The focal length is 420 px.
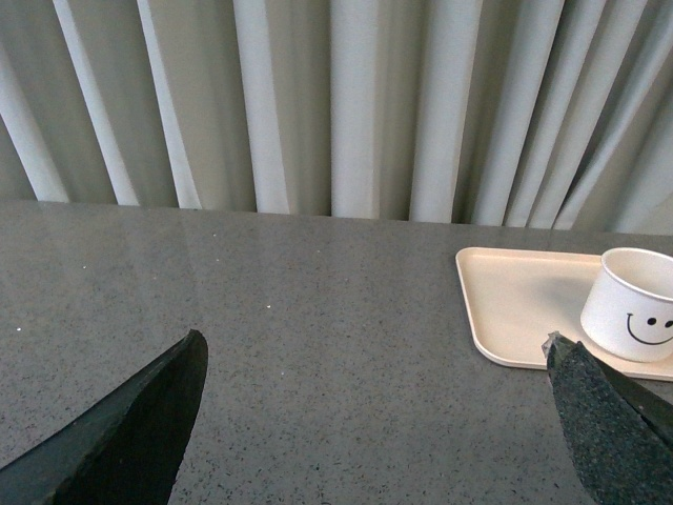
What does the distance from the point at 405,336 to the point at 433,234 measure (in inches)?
10.06

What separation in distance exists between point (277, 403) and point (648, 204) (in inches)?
25.01

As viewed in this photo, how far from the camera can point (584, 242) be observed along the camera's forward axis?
64.1cm

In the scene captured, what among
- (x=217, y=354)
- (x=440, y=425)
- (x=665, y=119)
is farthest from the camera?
(x=665, y=119)

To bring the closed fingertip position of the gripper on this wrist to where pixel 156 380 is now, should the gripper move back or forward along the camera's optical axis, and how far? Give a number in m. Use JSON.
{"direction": "back", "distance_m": 0.023}

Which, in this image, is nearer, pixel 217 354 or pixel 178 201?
pixel 217 354

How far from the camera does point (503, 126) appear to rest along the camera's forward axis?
600 millimetres

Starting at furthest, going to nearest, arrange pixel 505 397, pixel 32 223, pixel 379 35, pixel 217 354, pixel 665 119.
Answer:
1. pixel 32 223
2. pixel 665 119
3. pixel 379 35
4. pixel 217 354
5. pixel 505 397

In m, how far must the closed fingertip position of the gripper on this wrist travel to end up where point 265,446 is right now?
0.278

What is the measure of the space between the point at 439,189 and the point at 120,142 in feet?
1.681

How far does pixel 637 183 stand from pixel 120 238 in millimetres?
803

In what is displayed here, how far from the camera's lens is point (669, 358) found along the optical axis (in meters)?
0.426

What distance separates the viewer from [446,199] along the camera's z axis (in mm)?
677

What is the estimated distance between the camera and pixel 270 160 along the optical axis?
65.6 cm

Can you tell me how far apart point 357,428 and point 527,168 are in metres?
0.475

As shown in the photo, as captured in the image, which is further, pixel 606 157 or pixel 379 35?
pixel 606 157

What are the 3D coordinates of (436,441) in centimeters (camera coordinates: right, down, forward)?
(8.3, 15.0, 34.5)

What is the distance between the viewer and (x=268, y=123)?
61.8cm

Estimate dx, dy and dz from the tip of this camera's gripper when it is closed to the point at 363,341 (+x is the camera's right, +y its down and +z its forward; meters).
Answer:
(0.020, 0.067, 0.346)

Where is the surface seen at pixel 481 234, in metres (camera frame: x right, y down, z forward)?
(0.230, -0.039, 0.665)

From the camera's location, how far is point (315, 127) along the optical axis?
655 mm

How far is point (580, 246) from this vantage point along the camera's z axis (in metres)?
0.631

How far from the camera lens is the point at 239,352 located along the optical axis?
1.412 feet

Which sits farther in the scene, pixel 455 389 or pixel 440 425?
pixel 455 389

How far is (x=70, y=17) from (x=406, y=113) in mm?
473

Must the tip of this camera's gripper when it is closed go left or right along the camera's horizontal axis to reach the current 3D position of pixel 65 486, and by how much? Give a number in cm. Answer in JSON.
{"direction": "left", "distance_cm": 4.6}

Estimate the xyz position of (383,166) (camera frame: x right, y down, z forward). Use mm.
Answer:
(76, -148, 675)
